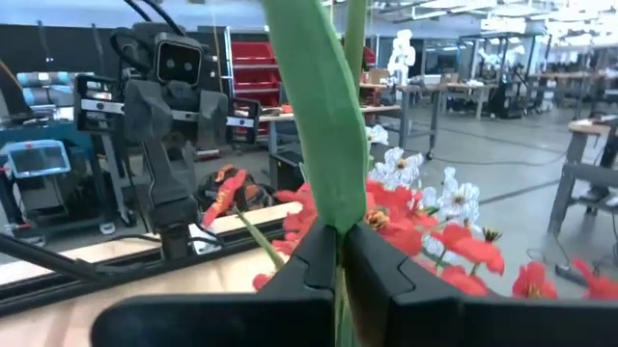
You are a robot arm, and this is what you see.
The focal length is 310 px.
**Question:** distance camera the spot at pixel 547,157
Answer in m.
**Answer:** 4.08 meters, roughly.

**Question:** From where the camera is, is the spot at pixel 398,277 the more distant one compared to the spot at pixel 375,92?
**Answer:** No.

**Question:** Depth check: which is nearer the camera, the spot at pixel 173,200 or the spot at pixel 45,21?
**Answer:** The spot at pixel 173,200 is closer to the camera.

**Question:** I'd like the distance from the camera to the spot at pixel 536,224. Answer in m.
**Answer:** Somewhere near 2.62 meters.

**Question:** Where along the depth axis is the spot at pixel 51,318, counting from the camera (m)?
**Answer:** Looks like 0.50 meters.

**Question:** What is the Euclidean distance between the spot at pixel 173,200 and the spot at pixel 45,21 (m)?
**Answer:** Estimated: 4.65 meters.

